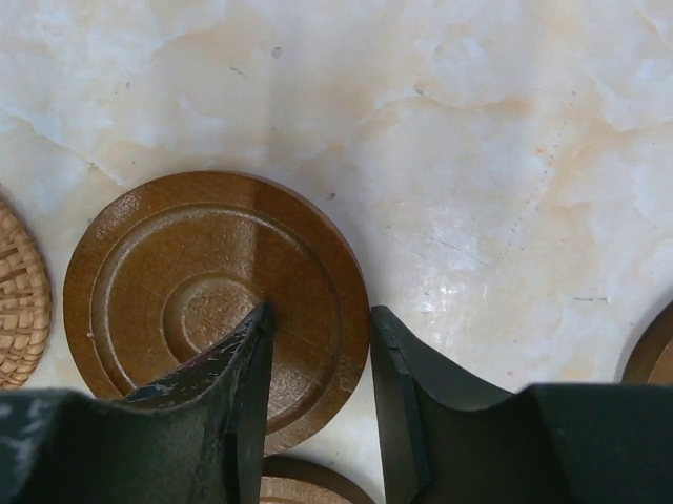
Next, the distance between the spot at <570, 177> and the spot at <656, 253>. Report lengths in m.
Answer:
Just about 0.045 m.
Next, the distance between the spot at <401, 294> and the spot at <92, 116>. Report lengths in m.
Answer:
Just about 0.126 m.
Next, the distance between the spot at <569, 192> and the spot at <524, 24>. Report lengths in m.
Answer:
Just about 0.059 m.
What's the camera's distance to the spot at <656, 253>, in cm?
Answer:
Around 15.1 cm.
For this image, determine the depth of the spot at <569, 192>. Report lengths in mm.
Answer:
The spot at <569, 192> sits about 146 mm away.
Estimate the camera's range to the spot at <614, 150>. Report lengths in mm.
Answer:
It's roughly 143 mm from the lens.
